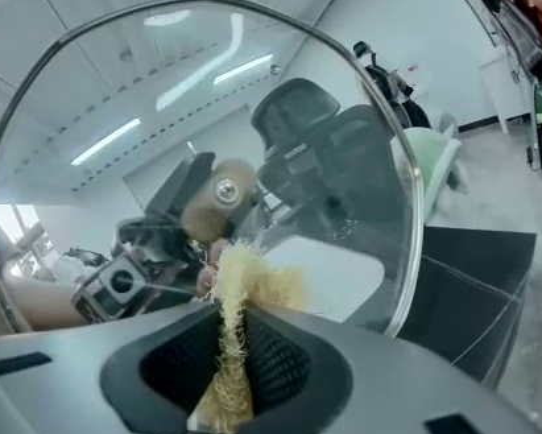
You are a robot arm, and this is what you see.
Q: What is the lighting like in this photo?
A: The room is brightly lit by cool white ceiling lights, which also show up as glare and reflections.
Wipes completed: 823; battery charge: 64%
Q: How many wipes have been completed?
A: 823 wipes have been completed.
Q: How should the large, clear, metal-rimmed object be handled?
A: Gently, gripping it by the rim
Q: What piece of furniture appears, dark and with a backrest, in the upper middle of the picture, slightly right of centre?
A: Chair
Q: So how far is the lid at (x=344, y=133) from the point at (x=314, y=99) in cm?
A: around 15.0 cm
